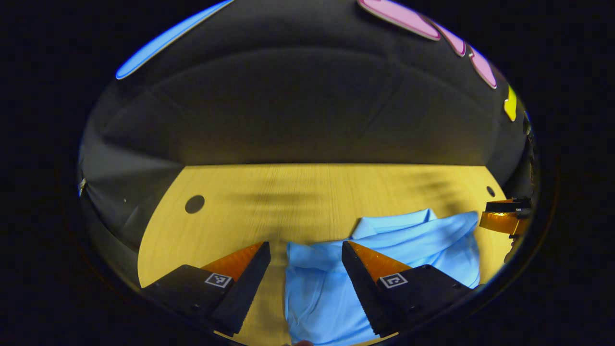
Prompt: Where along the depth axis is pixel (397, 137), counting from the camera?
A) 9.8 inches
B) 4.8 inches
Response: A) 9.8 inches

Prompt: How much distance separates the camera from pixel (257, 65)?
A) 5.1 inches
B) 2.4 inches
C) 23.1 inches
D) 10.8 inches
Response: A) 5.1 inches

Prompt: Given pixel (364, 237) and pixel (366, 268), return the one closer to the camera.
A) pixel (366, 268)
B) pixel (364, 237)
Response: A) pixel (366, 268)

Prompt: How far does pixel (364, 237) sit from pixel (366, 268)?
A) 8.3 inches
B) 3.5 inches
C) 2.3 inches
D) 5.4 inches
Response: D) 5.4 inches

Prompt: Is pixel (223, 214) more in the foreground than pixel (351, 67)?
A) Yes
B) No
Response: B) No

